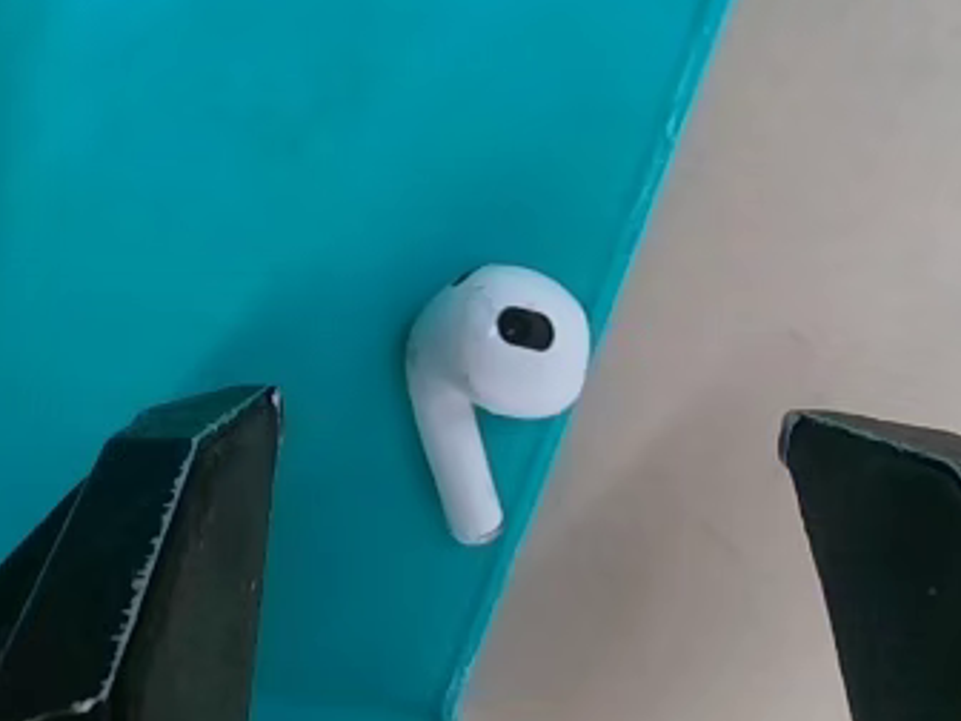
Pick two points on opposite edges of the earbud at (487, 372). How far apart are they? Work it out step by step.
Physical size: about 2.4 cm
Edges: (430, 472), (545, 274)
Apparent size = sqrt((545 - 430)^2 + (472 - 274)^2) = 229 px
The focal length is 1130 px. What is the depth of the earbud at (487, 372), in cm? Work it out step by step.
Depth = focal length * physical size / apparent size = 1130 * 2.4 / 229 = 11.8 cm
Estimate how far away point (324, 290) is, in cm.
11.5
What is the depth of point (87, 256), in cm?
11.0
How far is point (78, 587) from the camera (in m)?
0.067
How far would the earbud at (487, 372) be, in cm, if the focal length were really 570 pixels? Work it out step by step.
Depth = focal length * physical size / apparent size = 570 * 2.4 / 229 = 6.0 cm
